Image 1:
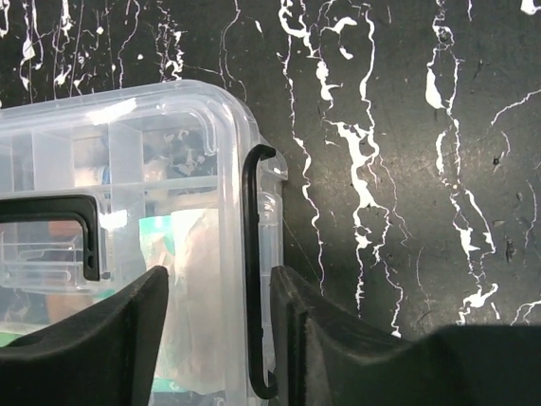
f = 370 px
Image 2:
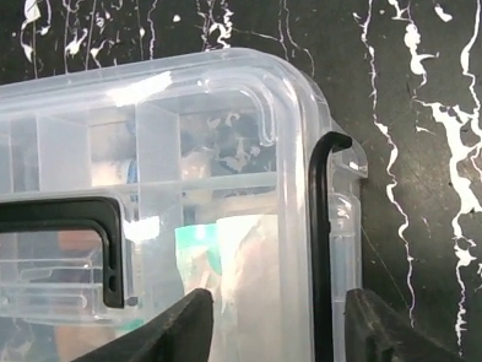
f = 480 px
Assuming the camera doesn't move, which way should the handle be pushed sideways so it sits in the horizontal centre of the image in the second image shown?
Right.

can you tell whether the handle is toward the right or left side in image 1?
Left.

